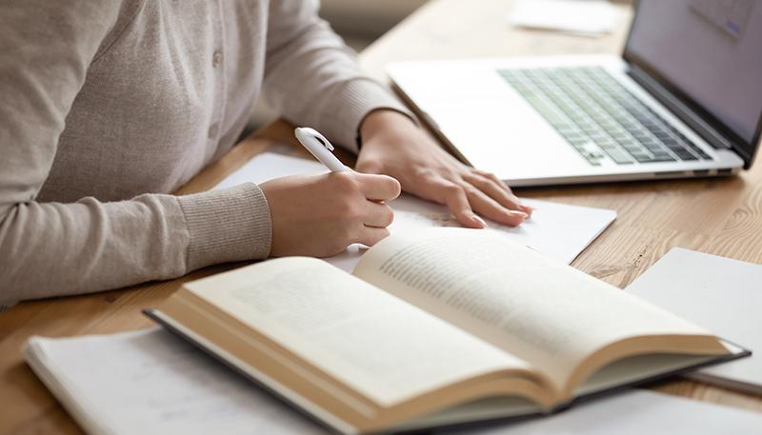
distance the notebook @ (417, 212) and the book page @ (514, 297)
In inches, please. Around 9.6 inches.
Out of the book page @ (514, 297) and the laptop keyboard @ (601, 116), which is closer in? The book page is the nearer one.
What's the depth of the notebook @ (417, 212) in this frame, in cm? Roughly 119.1 centimetres.
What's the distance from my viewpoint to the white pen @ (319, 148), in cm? 111.9 centimetres, roughly.
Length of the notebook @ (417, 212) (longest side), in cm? That's around 29.2 centimetres.
